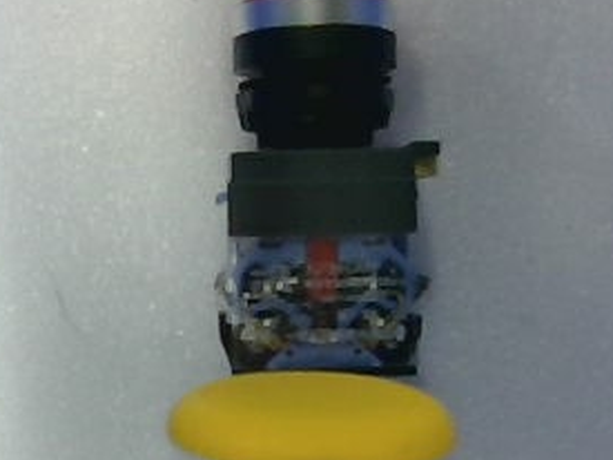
depth from camera for the surface at column 420, row 85
A. 8 inches
B. 18 inches
C. 39 inches
=> A. 8 inches
How far apart, point to point, are the surface at column 569, row 255 and the surface at column 119, row 336?
A. 7 inches
B. 4 inches
=> B. 4 inches
what depth is the surface at column 59, row 353 at
A. 8 inches
B. 13 inches
C. 3 inches
D. 5 inches
=> A. 8 inches
Find the real distance, not the image one, between the surface at column 159, row 137 and the surface at column 59, row 353. Round it.
=> 2 inches
